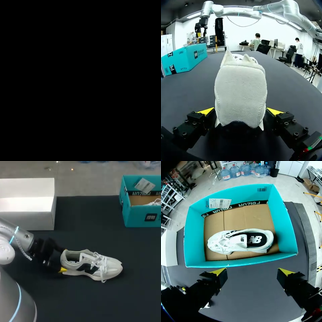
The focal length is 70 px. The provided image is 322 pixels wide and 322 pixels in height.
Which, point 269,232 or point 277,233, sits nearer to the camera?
point 269,232

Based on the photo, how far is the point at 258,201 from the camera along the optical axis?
1.036ft

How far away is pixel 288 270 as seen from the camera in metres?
0.277

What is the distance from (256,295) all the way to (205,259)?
0.339 m

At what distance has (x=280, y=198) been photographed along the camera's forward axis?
0.586 feet

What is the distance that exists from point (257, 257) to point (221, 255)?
18.2 cm

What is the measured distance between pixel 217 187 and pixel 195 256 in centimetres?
206.0

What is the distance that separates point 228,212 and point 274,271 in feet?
1.295

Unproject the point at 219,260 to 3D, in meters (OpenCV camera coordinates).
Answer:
(-0.106, 0.091, 0.320)

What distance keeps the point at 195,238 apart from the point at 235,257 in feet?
0.748

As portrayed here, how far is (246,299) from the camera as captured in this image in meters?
0.292

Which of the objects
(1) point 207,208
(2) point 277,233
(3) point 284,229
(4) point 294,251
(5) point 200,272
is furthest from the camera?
(5) point 200,272

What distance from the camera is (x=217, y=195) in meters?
0.247

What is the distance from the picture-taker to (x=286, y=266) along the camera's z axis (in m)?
0.283

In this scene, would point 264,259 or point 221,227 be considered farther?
point 221,227

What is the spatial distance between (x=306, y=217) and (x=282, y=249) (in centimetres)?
31.9

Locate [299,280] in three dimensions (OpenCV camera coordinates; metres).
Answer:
(0.061, 0.043, 0.047)

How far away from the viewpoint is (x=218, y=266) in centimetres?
17.7

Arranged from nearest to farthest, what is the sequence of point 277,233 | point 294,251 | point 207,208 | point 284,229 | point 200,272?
1. point 294,251
2. point 284,229
3. point 277,233
4. point 207,208
5. point 200,272

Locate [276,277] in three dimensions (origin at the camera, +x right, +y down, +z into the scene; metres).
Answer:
(0.166, 0.180, 0.285)

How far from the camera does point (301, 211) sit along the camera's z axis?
30.3 centimetres

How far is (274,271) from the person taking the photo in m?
0.291

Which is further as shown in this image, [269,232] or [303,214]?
[303,214]
